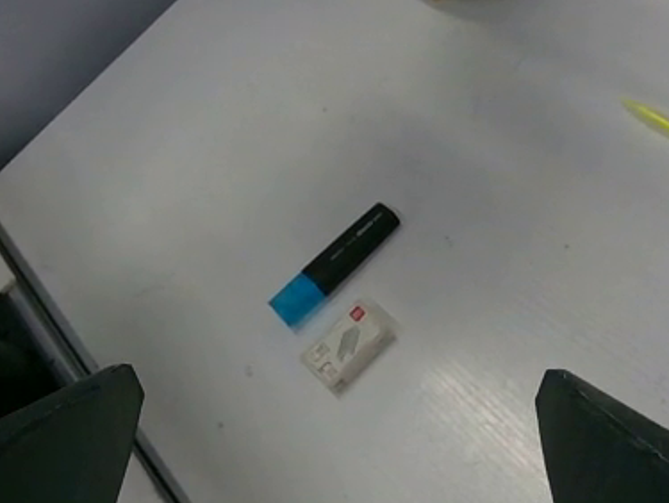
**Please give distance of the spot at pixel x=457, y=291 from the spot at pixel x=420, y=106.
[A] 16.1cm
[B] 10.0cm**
A

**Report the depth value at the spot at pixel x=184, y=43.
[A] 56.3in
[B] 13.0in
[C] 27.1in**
C

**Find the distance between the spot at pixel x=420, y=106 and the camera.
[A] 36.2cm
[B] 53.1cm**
B

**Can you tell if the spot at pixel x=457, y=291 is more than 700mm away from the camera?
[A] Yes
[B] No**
B

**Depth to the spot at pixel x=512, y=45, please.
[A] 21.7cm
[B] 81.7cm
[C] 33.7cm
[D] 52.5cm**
D

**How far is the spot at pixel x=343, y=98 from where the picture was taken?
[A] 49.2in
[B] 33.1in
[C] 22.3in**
C

